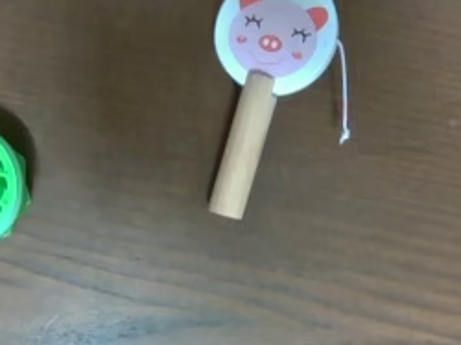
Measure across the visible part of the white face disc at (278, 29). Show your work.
Physical span ≈ 4.9 cm
Opposite edges: (219, 9), (335, 48)
Span in pixels = √((335 - 219)² + (48 - 9)²) = 122 px
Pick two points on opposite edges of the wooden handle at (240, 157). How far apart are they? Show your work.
Physical span ≈ 5.8 cm
Opposite edges: (224, 214), (264, 74)
Span in pixels = √((264 - 224)² + (214 - 74)²) = 146 px
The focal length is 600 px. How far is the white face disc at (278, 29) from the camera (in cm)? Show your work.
Depth = focal length × physical span / span in pixels = 600 × 4.9 / 122 = 24.1 cm
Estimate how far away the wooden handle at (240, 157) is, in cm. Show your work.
Depth = focal length × physical span / span in pixels = 600 × 5.8 / 146 = 23.8 cm
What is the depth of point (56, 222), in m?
0.26
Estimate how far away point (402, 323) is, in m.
0.27
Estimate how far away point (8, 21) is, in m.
0.25
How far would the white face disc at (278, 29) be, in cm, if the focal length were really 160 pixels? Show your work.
Depth = focal length × physical span / span in pixels = 160 × 4.9 / 122 = 6.4 cm
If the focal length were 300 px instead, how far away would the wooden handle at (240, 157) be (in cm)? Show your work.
Depth = focal length × physical span / span in pixels = 300 × 5.8 / 146 = 11.9 cm
